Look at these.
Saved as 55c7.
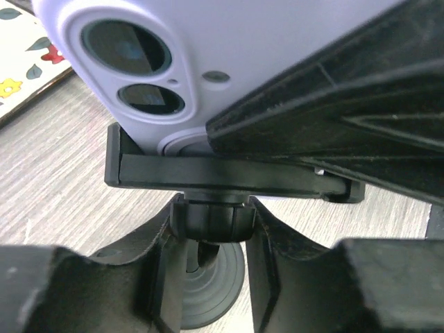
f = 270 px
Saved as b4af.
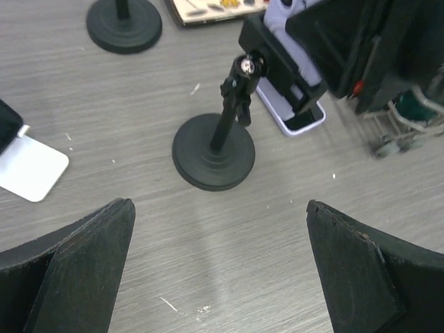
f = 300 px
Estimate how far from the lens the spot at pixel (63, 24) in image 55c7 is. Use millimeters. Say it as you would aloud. Forty-six millimetres
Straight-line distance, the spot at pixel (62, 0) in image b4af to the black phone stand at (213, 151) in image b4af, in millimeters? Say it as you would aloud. Three hundred forty-two millimetres
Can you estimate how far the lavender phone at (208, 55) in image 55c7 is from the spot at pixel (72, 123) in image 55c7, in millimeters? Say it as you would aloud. Three hundred thirty-three millimetres
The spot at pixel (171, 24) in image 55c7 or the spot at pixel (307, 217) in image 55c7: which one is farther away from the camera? The spot at pixel (307, 217) in image 55c7
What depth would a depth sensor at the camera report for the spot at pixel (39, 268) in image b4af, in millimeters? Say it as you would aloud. Seventy-three millimetres
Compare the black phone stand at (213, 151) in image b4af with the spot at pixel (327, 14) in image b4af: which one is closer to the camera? The spot at pixel (327, 14) in image b4af
